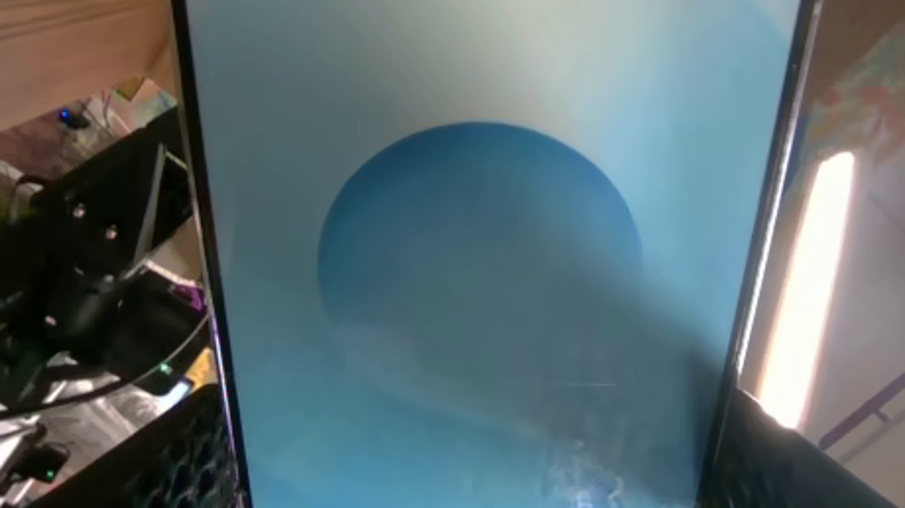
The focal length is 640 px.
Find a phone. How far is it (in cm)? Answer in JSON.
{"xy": [492, 52], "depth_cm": 7.2}
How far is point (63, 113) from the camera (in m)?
2.210
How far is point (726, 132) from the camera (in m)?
0.074
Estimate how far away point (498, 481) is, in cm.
9.3
